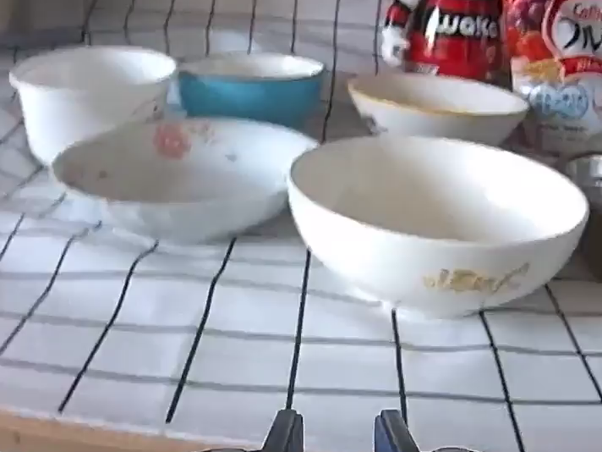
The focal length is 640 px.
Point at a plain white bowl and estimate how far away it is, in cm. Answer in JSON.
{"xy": [432, 245], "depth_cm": 26.5}
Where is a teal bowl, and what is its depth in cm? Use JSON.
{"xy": [277, 89], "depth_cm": 51.3}
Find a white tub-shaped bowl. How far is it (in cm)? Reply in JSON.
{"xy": [127, 93], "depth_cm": 45.8}
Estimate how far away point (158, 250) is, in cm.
37.4
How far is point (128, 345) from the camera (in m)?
0.287
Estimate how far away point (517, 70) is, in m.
0.585
